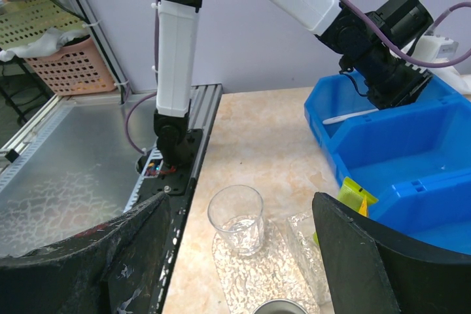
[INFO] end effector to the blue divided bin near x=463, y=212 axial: 0.129 m
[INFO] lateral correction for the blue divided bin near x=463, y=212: right
